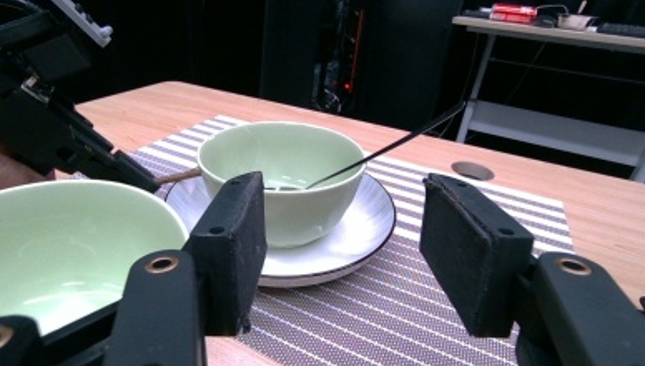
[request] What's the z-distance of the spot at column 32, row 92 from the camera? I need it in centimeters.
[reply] Its depth is about 20.4 cm.
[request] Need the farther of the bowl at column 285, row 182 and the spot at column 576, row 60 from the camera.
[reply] I think the spot at column 576, row 60.
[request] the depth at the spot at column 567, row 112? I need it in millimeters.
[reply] About 1706 mm from the camera.
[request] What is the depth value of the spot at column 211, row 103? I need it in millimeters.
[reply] About 574 mm from the camera.
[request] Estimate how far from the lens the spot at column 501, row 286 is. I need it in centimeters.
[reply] Depth: 7.4 cm.
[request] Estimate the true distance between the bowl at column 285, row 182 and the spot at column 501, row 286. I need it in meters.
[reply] About 0.255 m apart.
